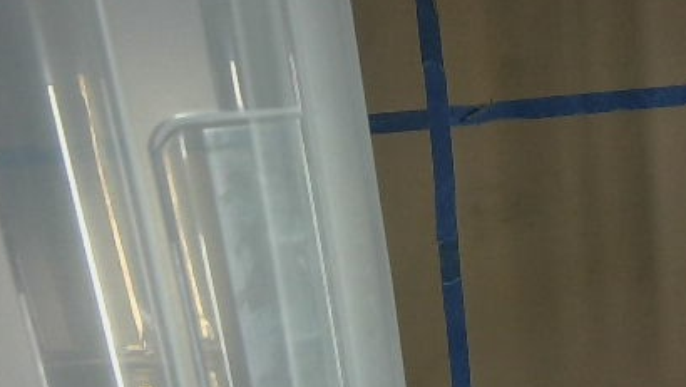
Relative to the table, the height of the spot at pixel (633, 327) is 0.000 m.
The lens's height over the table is 0.366 m.
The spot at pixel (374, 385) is 0.173 m above the table.
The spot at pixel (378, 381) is 0.173 m above the table.
